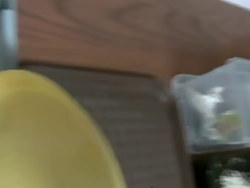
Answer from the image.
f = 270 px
* **the surface at (133, 180) observed depth:** 0.383 m
* **the surface at (95, 31) distance from viewpoint:** 0.410 m
* **camera range to the surface at (28, 33):** 0.332 m
* **true distance the surface at (28, 33) to the surface at (96, 94):** 0.121 m
* **lens-to-surface at (96, 94) distance:** 0.376 m
